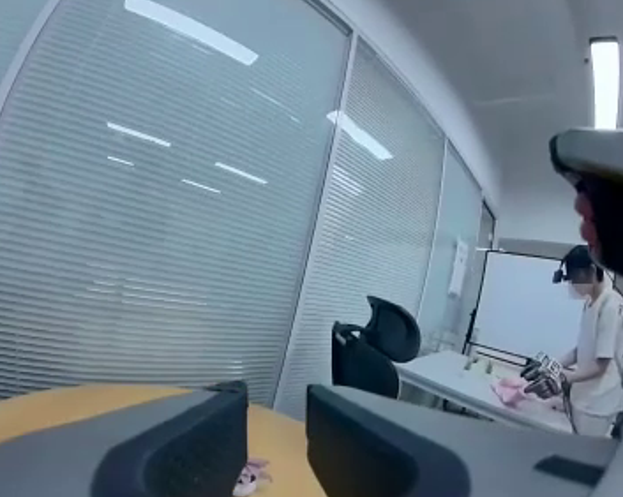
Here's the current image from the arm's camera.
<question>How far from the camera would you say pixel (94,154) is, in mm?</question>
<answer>532mm.</answer>
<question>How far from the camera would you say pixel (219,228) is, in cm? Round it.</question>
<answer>79cm from the camera.</answer>
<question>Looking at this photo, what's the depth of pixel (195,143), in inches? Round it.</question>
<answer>28in or so.</answer>
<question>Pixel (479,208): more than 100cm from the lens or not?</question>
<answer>yes</answer>
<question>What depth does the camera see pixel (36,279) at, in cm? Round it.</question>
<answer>Around 46cm.</answer>
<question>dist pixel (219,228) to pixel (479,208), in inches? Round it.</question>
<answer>Looks like 103in.</answer>
